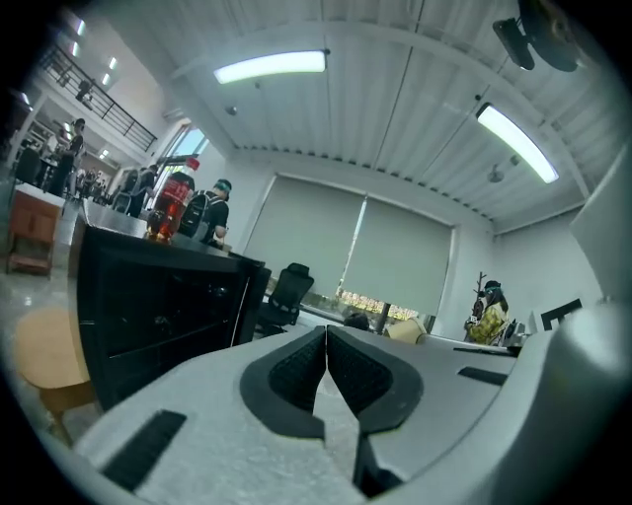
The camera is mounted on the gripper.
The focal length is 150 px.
Depth order question: does the point at column 448, row 273 come after the point at column 368, row 136 going away from the camera?
yes
I wonder if the point at column 283, row 192 is further away from the camera than the point at column 310, row 149.
yes
If I'm looking through this camera, how far away is the point at column 364, row 166? Measure in meters. A rough figure will do.
2.1 m
Range to the point at column 444, row 249? Measure in meters. A rough figure will do.
2.2 m
Depth reading at the point at column 294, row 254? Measure in meters. A rough figure will do.
2.3 m
